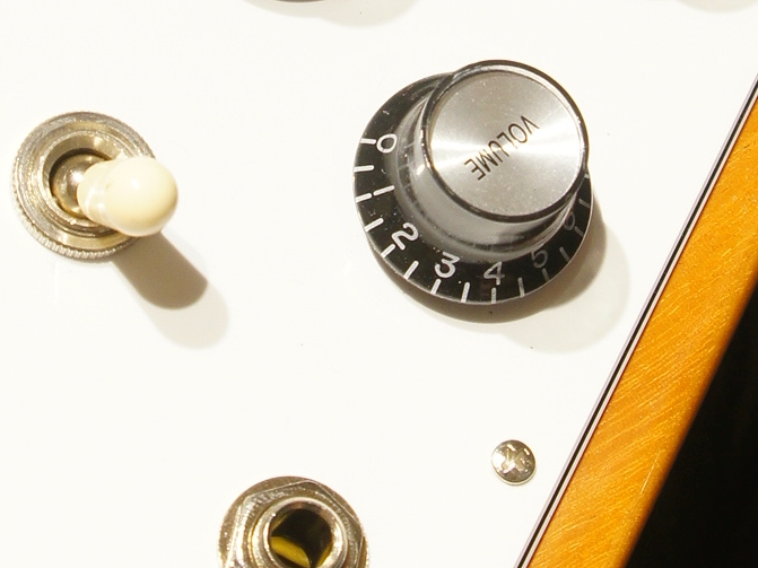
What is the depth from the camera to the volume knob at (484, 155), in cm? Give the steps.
Opposite edges: (473, 63), (473, 306)
Actual span across the view ≈ 2.5 cm
Span in the image = 306 - 63 = 243 px
Focal length ≈ 3220 px
Depth = focal length × actual span / span in the image = 3220 × 2.5 / 243 = 33.1 cm
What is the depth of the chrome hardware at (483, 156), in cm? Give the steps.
Opposite edges: (474, 63), (474, 306)
Actual span across the view ≈ 2.5 cm
Span in the image = 306 - 63 = 243 px
Depth = focal length × actual span / span in the image = 3220 × 2.5 / 243 = 33.1 cm
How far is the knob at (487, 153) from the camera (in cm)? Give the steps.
Opposite edges: (474, 64), (472, 305)
Actual span across the view ≈ 2.5 cm
Span in the image = √((474 - 472)² + (305 - 64)²) = 241 px
Depth = focal length × actual span / span in the image = 3220 × 2.5 / 241 = 33.4 cm
